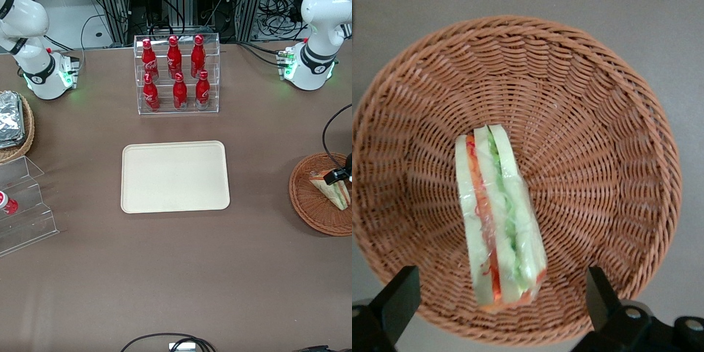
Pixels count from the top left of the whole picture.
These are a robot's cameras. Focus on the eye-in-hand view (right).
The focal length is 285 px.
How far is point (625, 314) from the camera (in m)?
0.103
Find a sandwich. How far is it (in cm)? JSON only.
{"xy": [500, 218], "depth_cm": 20.5}
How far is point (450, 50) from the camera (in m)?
0.231
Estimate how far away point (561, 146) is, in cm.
26.8
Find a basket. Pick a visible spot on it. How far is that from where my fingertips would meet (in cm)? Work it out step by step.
Where the fingertips would meet: at (505, 270), depth ≈ 16.3 cm
Basket: at (612, 125), depth ≈ 25.9 cm
Ahead = object depth - fingertip depth = 25.9 - 16.3 = 9.6 cm
Right of the fingertips ≈ 9.1 cm
Down from the fingertips ≈ -10.2 cm
Straight-line distance = √(ahead² + right² + down²) = √(9.6² + 9.1² + (-10.2)²) = 16.7 cm
